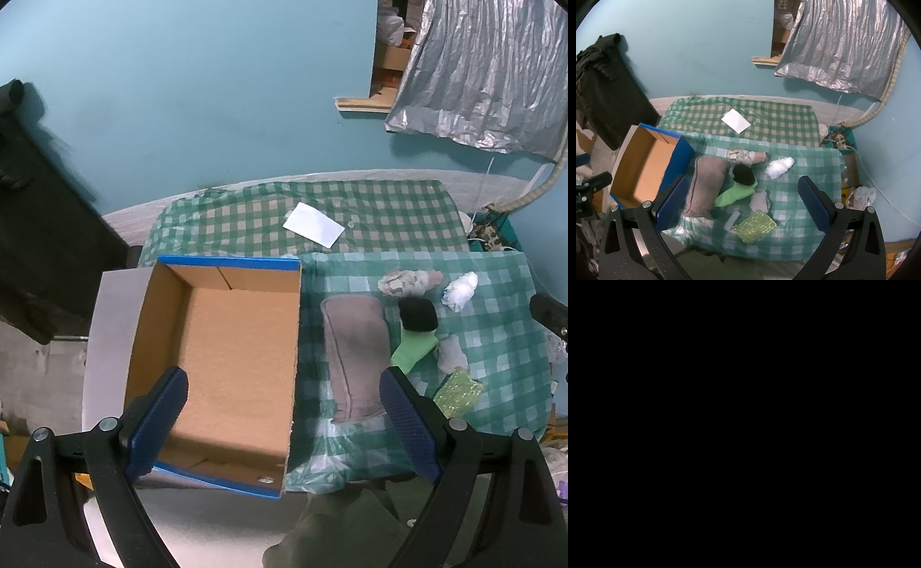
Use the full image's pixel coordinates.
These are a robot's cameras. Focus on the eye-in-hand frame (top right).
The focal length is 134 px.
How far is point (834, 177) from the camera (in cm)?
37.6
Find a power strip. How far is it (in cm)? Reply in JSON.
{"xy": [840, 138], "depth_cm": 111.3}
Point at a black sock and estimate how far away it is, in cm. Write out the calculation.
Position in the image: (743, 175)
Edge pixels: (732, 170), (755, 179)
Span in the image = √((755 − 732)² + (179 − 170)²) = 25 px
Real span ≈ 7.1 cm
Depth = focal length × real span / span in the image = 134 × 7.1 / 25 = 38.1 cm
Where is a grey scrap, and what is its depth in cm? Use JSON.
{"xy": [759, 202], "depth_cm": 33.6}
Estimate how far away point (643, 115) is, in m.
1.002
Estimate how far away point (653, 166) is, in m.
0.423
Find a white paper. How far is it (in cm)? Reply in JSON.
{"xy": [736, 123], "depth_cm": 89.9}
